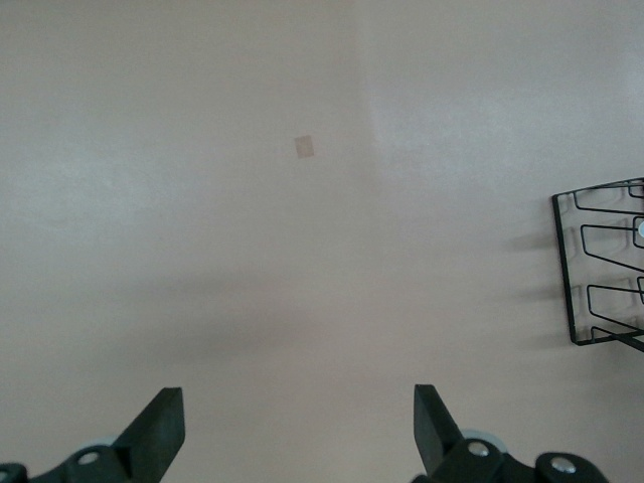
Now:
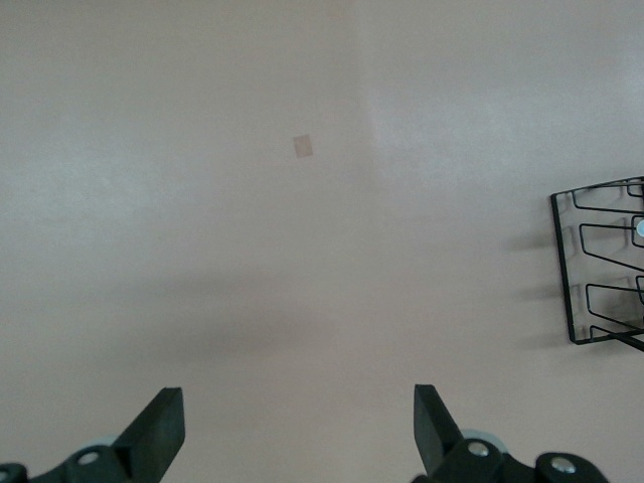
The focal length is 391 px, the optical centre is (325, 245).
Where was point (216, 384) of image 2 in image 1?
[217, 385]
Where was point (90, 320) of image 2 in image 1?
[91, 321]
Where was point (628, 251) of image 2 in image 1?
[629, 251]
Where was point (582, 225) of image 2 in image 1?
[583, 226]
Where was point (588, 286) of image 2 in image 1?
[589, 287]
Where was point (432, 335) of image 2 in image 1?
[433, 336]
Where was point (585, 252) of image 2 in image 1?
[586, 253]
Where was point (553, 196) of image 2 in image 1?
[555, 197]
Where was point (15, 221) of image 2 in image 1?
[16, 222]
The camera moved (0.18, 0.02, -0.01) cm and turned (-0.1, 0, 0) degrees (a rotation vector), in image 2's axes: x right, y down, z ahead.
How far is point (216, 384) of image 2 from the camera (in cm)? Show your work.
In image 1: (217, 385)
Lens distortion: small
Corrected for the turn = (217, 385) rotated by (0.1, 0, 0) degrees = (217, 384)
Shift in x = 217 − 216 = 1 px, too small to triangulate
Estimated depth ≈ 60.0 cm
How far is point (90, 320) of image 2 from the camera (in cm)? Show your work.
In image 1: (91, 321)
Lens distortion: small
Corrected for the turn = (91, 321) rotated by (0.1, 0, 0) degrees = (91, 320)
Shift in x = 91 − 90 = 1 px, too small to triangulate
Estimated depth ≈ 59.5 cm
